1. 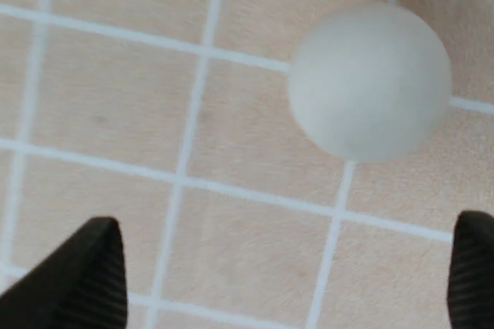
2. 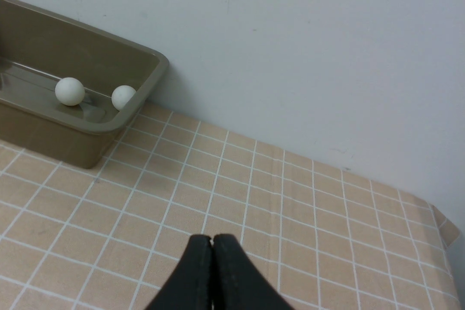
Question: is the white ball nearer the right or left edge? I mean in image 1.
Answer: Right

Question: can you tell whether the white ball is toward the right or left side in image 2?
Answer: Left

